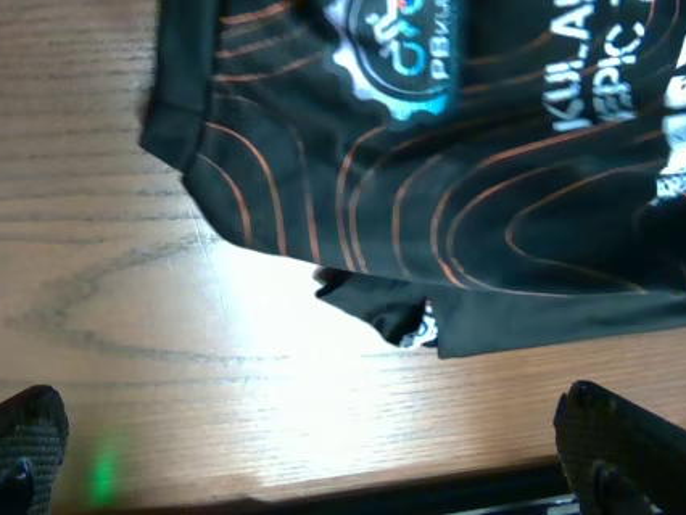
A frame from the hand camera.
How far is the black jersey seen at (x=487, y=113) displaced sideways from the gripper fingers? That's 2.3 in right.
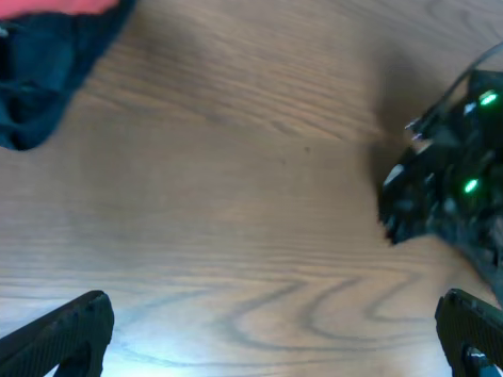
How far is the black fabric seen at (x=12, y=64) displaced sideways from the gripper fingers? That's 7.7 in left.
